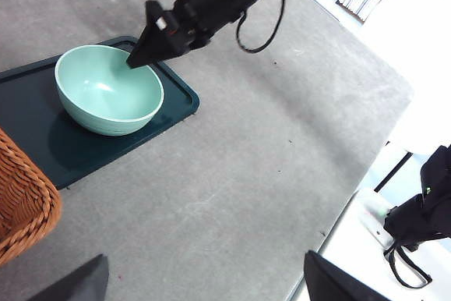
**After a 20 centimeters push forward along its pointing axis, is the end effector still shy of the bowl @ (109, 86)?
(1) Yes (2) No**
(1)

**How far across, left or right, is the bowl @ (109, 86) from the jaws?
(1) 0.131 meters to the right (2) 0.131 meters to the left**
(2)

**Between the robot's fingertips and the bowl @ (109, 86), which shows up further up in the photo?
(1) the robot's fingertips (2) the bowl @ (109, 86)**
(2)

